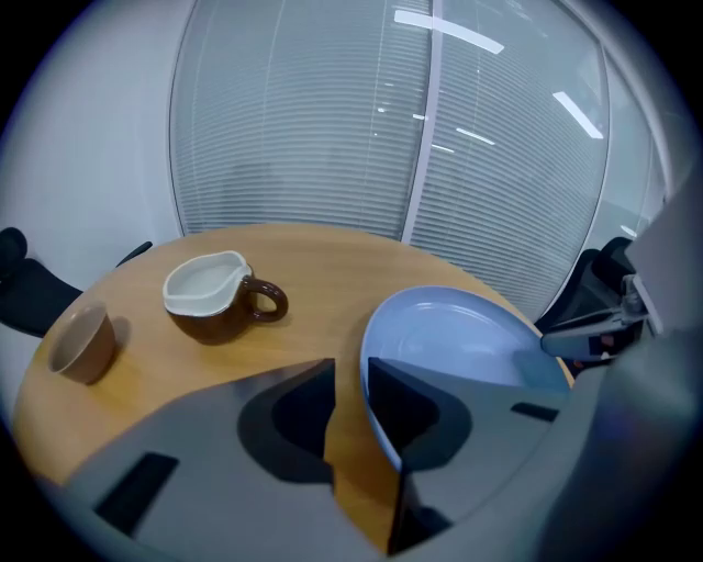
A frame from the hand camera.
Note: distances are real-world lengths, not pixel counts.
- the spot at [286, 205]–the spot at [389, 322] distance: 574 millimetres
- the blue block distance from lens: Not in view
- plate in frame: Y
